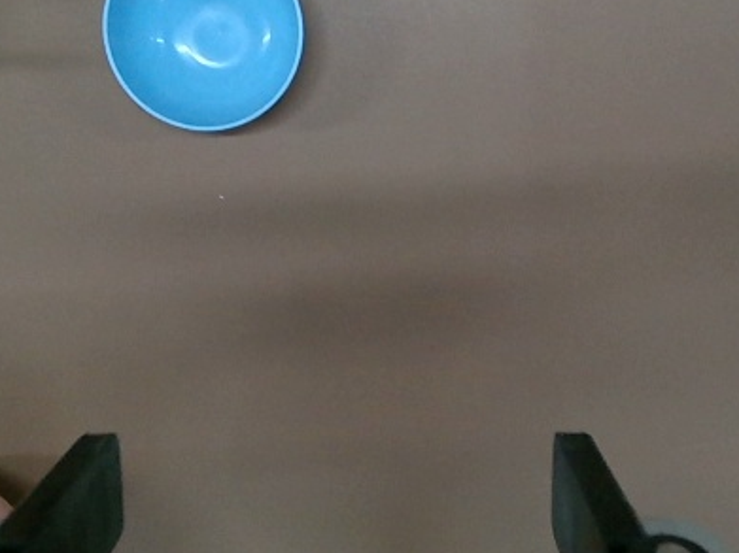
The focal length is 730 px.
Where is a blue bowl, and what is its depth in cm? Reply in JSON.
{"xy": [201, 14], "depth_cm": 53.3}
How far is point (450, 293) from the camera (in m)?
0.581
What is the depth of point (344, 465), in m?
0.605
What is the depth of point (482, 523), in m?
0.615
